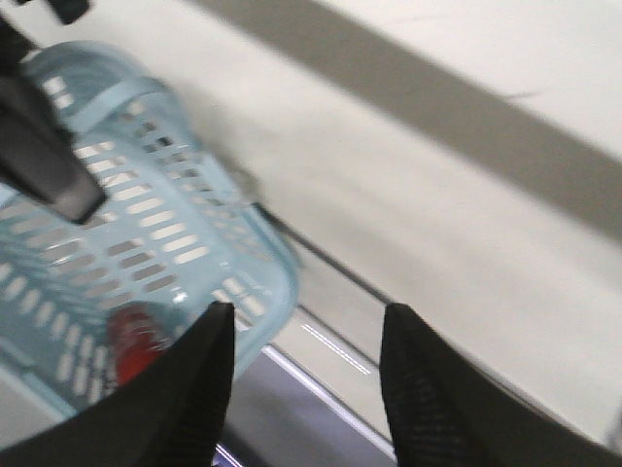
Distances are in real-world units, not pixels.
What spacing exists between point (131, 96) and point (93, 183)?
5.7 cm

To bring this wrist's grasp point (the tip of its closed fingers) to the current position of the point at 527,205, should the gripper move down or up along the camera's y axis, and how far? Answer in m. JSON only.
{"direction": "up", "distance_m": 0.040}

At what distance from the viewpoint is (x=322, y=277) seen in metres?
0.433

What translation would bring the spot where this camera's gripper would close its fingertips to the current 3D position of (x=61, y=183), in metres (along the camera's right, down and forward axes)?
(-0.124, -0.048, 0.118)

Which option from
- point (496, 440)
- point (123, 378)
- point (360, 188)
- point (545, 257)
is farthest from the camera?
point (360, 188)

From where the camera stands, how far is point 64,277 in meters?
0.451

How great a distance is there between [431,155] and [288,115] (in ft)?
0.439

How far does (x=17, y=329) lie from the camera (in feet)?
1.279

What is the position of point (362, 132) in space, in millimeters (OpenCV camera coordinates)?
(43, -73, 404)

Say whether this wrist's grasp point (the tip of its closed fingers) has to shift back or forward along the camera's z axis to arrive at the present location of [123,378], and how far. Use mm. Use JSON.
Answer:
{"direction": "forward", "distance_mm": 222}

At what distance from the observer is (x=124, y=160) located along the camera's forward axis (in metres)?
0.436

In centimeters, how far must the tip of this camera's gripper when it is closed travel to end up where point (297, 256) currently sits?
31.3

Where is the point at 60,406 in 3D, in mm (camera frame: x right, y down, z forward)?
(-184, 137, 352)

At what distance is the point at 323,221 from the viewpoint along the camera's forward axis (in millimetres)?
429

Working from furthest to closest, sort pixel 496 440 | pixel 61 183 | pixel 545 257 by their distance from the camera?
pixel 545 257
pixel 61 183
pixel 496 440

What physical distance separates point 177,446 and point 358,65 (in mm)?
344

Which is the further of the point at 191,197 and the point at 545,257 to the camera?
the point at 191,197

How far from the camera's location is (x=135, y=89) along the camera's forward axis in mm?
269

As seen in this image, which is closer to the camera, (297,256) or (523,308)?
(523,308)

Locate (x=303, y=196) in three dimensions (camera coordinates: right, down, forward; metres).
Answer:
(-0.008, -0.021, 0.443)

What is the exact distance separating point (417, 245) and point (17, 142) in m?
0.303

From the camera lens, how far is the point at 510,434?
0.066m

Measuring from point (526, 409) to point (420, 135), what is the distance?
1.075 ft

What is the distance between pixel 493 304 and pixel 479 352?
0.148 ft

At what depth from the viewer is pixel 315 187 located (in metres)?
0.445

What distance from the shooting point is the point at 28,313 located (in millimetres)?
410

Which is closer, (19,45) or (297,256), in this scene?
(19,45)
